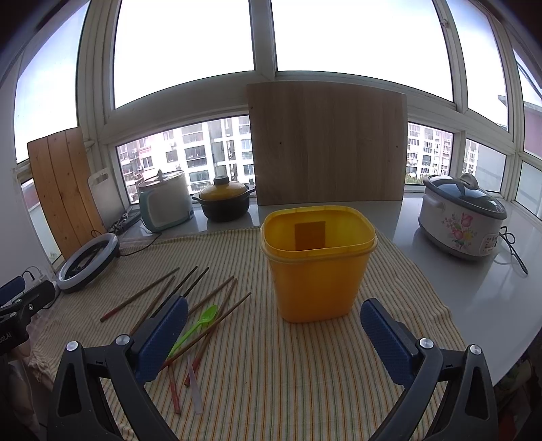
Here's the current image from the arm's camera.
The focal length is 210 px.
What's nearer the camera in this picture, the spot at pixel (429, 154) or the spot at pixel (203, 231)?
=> It's the spot at pixel (203, 231).
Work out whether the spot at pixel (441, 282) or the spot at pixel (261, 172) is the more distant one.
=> The farther one is the spot at pixel (261, 172).
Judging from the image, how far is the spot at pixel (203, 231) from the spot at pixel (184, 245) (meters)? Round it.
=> The distance is about 0.08 meters.
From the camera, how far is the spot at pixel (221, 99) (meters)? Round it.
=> About 0.56 meters.
